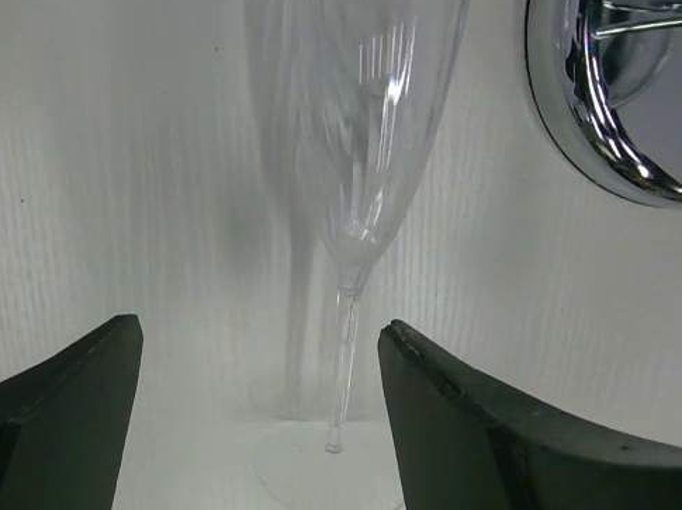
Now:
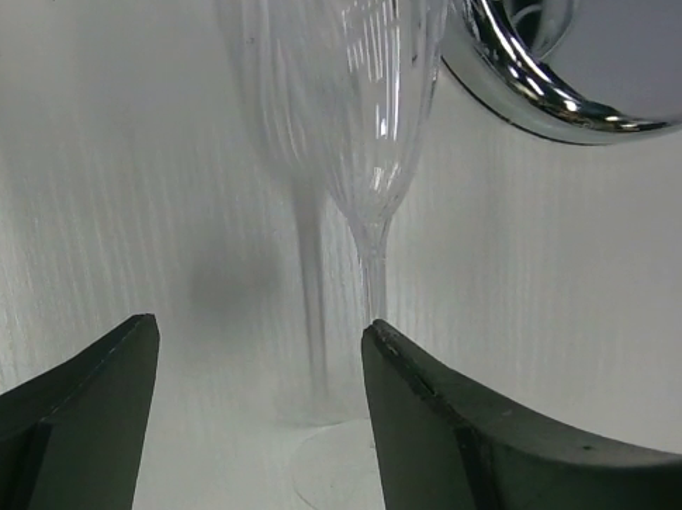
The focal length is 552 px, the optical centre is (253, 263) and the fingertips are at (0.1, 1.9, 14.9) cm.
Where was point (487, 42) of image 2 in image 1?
[575, 78]
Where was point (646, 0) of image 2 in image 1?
out of view
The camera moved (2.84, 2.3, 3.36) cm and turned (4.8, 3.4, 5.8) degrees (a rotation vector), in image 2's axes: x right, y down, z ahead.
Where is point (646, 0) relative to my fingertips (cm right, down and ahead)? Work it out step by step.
In image 1: out of view, so can't triangulate
Depth by eye ≈ 16.6 cm
Right of the camera ≈ 12.0 cm
Down from the camera ≈ -8.0 cm
Offset = (right, down, depth) − fingertips = (12.0, -8.0, 16.6) − (0.1, 1.9, 14.9) = (11.9, -9.9, 1.7) cm
Between the fingers? no
